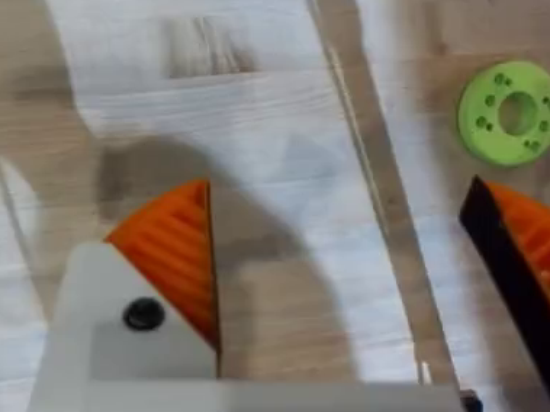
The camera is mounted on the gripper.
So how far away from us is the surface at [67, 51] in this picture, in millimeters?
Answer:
379 millimeters
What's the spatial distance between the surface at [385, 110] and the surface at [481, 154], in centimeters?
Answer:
9 centimeters
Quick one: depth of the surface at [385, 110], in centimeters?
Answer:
45 centimeters
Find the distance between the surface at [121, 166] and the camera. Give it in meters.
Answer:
0.40 meters
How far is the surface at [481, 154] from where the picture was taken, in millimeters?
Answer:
456 millimeters
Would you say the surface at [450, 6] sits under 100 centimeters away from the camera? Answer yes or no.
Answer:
yes
